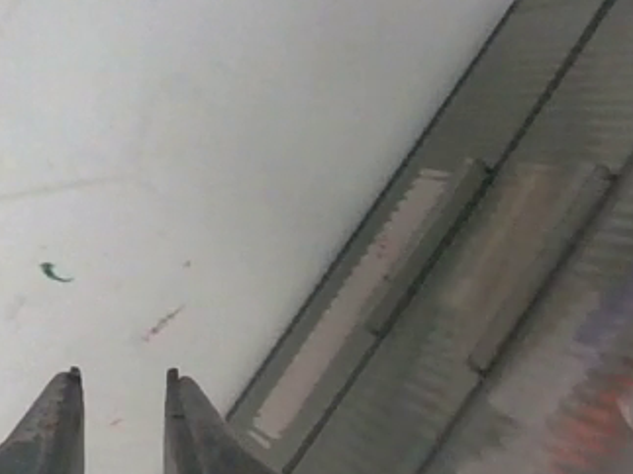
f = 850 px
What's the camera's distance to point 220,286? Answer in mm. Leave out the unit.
320
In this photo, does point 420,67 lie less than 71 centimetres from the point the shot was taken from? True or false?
True
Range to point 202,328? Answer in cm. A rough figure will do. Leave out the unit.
32
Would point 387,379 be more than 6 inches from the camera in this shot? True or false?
True
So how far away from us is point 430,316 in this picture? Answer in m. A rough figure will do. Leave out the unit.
0.28
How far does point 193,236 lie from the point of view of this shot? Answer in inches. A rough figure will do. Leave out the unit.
12
